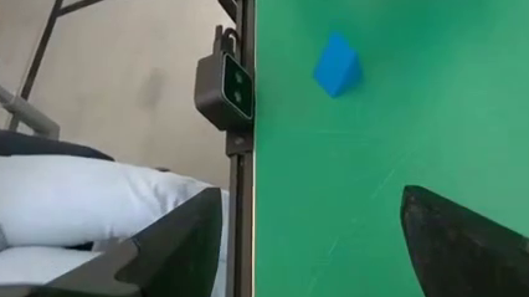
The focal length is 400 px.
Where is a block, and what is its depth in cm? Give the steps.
Pixel: (335, 65)
Opposite edges: (317, 82), (354, 50)
Apparent span = √((354 − 317)² + (82 − 50)²) = 49 px
True span ≈ 3.7 cm
Depth = focal length × true span ÷ apparent span = 400 × 3.7 ÷ 49 = 30.2 cm
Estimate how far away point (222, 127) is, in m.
0.318
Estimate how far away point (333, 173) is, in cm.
27.9
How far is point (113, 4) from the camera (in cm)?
196.4
